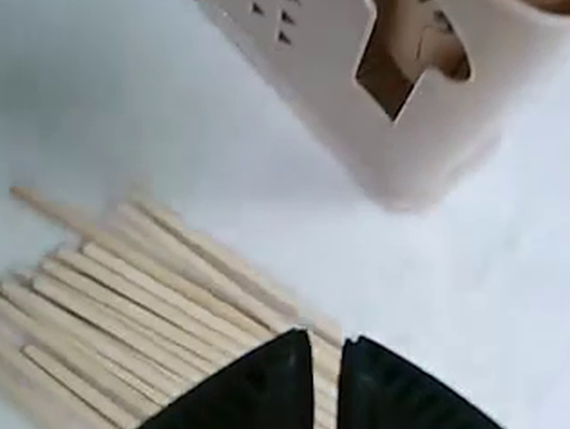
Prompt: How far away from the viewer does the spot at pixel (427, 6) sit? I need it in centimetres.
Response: 24.1

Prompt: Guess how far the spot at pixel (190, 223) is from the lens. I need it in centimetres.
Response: 33.5

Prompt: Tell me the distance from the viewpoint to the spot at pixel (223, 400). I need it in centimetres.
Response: 11.9

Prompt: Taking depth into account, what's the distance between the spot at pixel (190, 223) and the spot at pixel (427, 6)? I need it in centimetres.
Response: 13.9

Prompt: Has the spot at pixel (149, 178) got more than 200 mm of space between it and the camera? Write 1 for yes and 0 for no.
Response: 1

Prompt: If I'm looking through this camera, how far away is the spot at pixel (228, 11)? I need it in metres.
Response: 0.344

